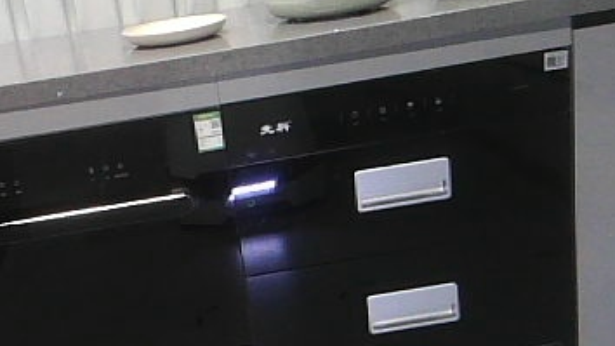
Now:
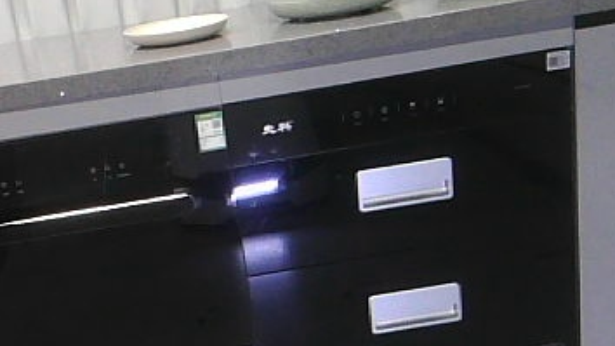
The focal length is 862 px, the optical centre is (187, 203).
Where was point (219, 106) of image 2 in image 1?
[218, 107]
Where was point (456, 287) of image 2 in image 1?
[453, 287]
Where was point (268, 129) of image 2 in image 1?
[266, 129]
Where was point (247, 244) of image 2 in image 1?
[245, 244]
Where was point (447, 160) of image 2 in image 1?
[445, 160]
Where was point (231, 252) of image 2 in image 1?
[230, 253]
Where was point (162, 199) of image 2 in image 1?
[161, 199]
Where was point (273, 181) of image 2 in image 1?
[271, 181]
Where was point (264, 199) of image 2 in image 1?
[263, 199]
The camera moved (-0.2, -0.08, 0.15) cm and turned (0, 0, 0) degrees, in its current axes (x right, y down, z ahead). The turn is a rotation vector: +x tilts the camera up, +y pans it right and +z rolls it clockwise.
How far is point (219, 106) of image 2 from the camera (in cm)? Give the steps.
Same point in image 1: (218, 107)
Lens distortion: small
With the camera's turn undone = (218, 107) rotated by (0, 0, 0) degrees = (218, 107)
Shift in x = 218 - 219 = -1 px, too small to triangulate
Depth by eye ≈ 140.6 cm
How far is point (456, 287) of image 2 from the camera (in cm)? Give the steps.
Same point in image 1: (453, 287)
Lens distortion: small
With the camera's turn undone = (453, 287) rotated by (0, 0, 0) degrees = (453, 287)
Shift in x = 453 - 456 = -3 px, too small to triangulate
Depth by eye ≈ 154.9 cm
